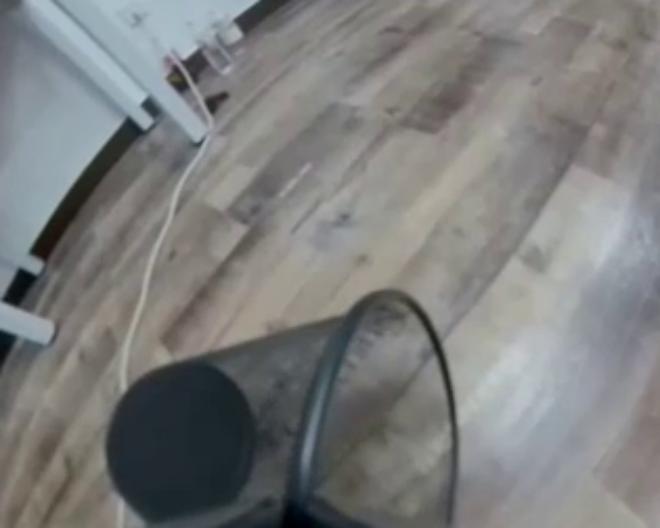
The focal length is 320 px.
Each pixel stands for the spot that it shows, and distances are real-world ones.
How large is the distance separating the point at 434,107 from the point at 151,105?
114.9 cm

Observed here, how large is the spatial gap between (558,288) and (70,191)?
1.522 m

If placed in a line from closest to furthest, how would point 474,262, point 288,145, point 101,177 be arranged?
point 474,262
point 288,145
point 101,177

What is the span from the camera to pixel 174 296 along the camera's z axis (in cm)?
56.4

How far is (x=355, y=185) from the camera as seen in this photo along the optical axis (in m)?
0.529

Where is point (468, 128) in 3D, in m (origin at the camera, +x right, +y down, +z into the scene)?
(0.227, -0.229, 0.509)

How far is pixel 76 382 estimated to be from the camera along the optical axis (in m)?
0.572

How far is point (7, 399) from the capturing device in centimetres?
71.6

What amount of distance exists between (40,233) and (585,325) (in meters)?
1.632

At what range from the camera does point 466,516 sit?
23.3 centimetres

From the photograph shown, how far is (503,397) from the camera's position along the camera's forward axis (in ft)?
0.941

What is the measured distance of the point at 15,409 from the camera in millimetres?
657

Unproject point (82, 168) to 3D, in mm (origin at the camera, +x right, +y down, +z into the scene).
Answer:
(-961, -436, 1061)

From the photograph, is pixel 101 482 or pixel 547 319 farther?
pixel 101 482

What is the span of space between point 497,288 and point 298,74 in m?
0.786

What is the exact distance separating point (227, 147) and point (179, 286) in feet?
1.286

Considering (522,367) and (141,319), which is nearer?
(522,367)

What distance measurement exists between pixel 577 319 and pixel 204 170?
0.797m

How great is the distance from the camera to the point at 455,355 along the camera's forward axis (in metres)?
0.330

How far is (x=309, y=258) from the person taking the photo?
48.2 centimetres

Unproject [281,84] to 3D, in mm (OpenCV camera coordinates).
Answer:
(-122, -501, 849)

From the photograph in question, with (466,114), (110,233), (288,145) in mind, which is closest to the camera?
(466,114)
